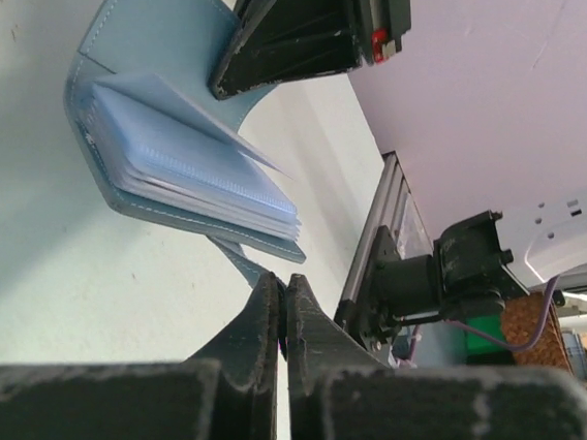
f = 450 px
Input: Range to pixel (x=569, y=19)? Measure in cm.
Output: 58.5
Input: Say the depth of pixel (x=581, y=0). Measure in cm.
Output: 57.2
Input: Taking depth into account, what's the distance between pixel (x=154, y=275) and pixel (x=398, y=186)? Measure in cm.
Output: 54.3
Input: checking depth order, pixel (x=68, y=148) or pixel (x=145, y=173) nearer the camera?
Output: pixel (x=145, y=173)
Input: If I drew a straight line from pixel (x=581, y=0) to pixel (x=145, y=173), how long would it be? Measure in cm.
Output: 64.9
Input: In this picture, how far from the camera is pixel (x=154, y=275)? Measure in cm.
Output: 23.3
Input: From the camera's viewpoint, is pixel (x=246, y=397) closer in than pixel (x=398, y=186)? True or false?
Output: True.
